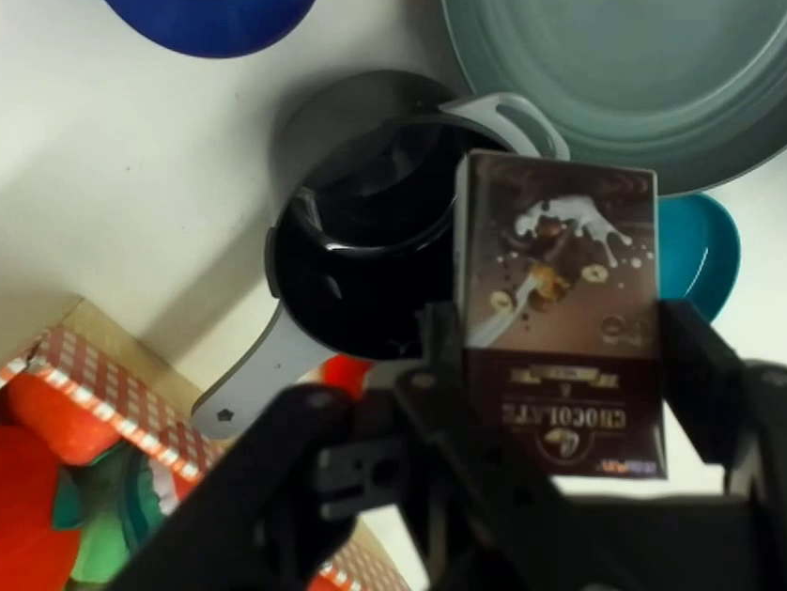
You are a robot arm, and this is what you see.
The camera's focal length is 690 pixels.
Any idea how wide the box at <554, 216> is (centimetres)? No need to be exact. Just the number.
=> 4
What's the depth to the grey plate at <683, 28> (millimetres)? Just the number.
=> 364
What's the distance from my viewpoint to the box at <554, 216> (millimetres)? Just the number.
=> 154
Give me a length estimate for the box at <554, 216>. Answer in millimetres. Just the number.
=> 69
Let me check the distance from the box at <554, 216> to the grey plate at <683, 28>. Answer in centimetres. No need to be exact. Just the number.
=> 26
